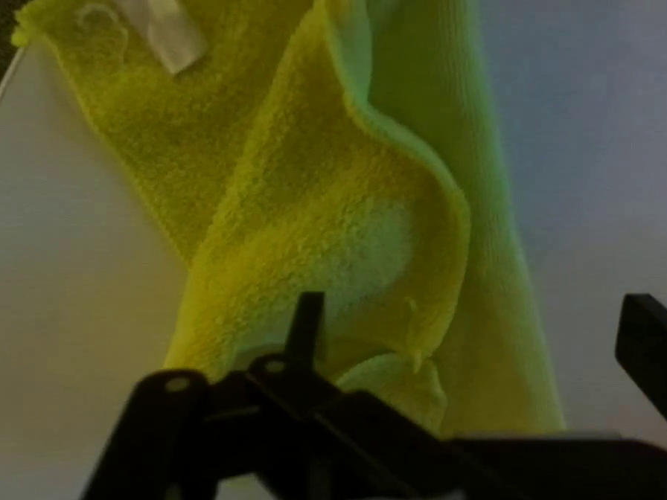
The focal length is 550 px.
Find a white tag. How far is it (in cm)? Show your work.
Location: (157, 20)
Opposite edges: (135, 28), (178, 0)
Apparent size = √((178 − 135)² + (28 − 0)²) = 51 px
Real size ≈ 1.8 cm
Distance = focal length × real size / apparent size = 550 × 1.8 / 51 = 19.4 cm
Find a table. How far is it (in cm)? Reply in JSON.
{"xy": [636, 113], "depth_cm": 22.3}
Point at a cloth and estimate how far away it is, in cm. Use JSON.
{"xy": [339, 210], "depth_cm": 20.3}
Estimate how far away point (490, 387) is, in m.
0.254
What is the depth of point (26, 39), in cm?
19.3
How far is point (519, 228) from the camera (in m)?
0.242
